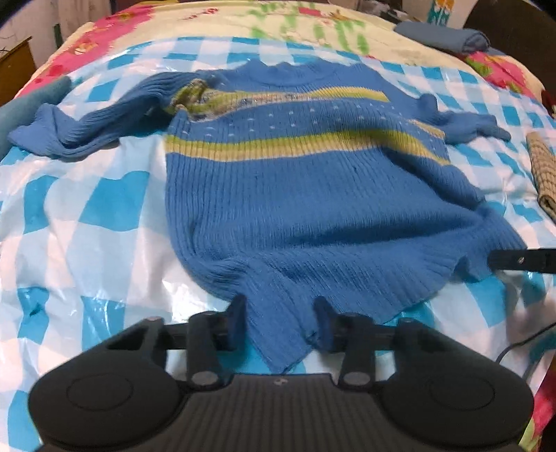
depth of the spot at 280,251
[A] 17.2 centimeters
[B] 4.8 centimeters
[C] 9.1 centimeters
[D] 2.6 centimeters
A
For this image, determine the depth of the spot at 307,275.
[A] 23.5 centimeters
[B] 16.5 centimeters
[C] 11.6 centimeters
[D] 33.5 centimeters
B
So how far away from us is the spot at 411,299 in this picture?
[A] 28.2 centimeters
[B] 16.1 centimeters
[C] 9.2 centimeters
B
